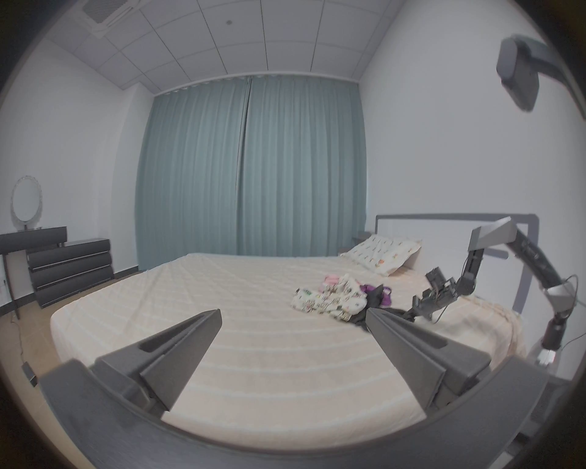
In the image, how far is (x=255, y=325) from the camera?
51.6 centimetres

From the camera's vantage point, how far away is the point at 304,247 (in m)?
1.924

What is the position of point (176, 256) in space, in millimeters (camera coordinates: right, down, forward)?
(-1576, 299, 1863)

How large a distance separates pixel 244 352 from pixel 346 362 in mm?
289

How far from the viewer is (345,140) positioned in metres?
1.842

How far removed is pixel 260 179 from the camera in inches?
71.99

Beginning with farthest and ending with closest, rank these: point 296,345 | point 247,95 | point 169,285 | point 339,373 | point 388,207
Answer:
point 247,95
point 388,207
point 169,285
point 296,345
point 339,373

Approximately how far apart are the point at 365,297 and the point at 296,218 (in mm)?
1398

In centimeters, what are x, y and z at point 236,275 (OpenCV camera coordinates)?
(-37.4, 27.6, 101.3)

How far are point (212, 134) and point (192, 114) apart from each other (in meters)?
0.563

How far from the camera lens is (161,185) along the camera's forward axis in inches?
69.50

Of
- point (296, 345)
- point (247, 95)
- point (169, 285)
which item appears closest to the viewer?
point (296, 345)

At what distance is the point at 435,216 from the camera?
849 mm

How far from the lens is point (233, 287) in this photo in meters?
0.825

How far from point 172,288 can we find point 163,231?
1632 mm

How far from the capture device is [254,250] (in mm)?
1894

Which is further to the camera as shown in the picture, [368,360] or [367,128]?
[367,128]

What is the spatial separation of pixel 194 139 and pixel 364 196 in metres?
2.396

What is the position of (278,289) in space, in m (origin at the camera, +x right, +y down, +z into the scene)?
(-0.077, 0.301, 0.832)

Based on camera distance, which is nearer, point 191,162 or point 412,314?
point 412,314

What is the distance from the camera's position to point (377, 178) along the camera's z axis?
5.374ft

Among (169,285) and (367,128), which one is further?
(367,128)

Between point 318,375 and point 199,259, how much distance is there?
137.7cm
